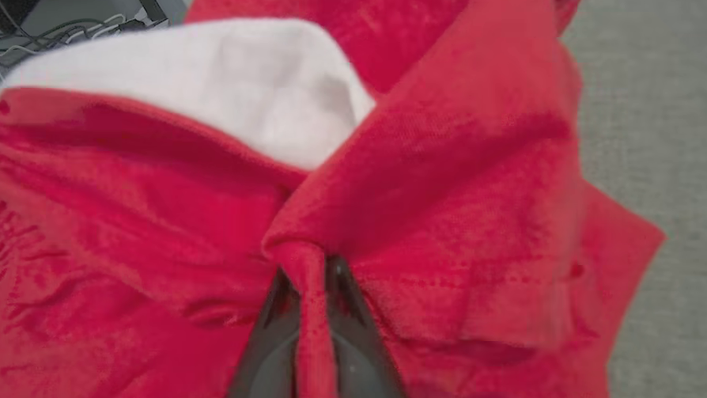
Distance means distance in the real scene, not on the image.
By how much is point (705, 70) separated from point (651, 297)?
0.099m

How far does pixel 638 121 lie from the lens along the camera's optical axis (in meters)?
0.148

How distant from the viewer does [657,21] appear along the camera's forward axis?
0.577 feet

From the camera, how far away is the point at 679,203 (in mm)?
128

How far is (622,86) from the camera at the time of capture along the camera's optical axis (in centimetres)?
15.9

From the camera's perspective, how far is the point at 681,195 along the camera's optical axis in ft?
0.425

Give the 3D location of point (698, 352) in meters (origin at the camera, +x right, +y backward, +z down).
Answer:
(0.094, -0.105, 0.042)

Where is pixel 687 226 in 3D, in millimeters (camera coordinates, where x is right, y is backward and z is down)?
(104, -124, 9)

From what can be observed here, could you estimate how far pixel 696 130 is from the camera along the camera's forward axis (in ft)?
0.465

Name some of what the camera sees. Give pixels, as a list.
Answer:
- garment (451, 172)

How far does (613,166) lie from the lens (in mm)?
140

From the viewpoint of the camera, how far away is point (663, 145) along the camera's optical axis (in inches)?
5.56
